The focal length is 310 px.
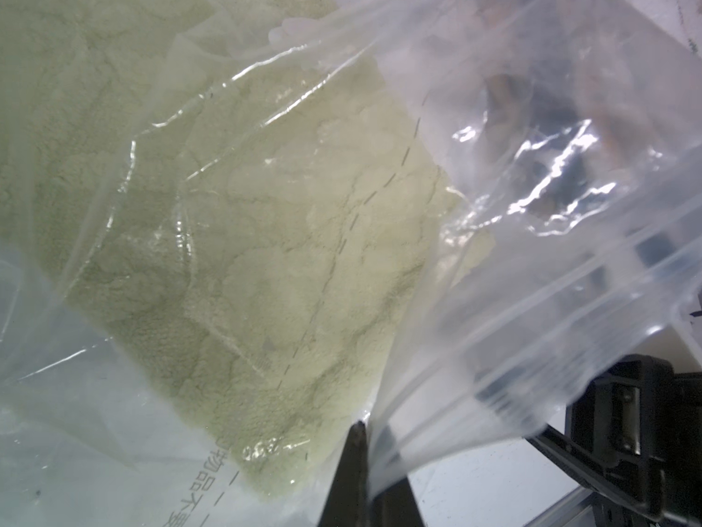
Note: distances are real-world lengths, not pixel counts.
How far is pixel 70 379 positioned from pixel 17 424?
0.026 meters

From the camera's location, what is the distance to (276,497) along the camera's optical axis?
200 millimetres

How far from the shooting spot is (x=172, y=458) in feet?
0.599

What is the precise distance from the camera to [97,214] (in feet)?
0.592

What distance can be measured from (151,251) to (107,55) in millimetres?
108

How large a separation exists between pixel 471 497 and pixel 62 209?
1.106 ft

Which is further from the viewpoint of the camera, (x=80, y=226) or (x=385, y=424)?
(x=385, y=424)

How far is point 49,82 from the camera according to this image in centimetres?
17.9

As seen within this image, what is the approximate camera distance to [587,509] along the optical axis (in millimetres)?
302

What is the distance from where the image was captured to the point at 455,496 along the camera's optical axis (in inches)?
9.85

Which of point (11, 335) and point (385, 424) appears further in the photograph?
point (385, 424)

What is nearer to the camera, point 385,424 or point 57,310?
point 57,310

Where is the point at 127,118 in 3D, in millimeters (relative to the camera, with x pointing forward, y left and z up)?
(188, 126, 77)

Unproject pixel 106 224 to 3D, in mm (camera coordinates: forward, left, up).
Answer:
(181, 132, 20)

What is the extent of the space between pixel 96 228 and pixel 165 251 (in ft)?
0.112

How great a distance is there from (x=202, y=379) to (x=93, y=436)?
53 mm

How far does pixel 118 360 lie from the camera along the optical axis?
0.179 metres

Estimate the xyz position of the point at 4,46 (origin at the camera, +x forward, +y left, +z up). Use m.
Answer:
(0.175, 0.178, 0.105)

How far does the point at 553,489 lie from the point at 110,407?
368mm

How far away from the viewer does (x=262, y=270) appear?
20.0cm

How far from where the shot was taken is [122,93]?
0.188 meters
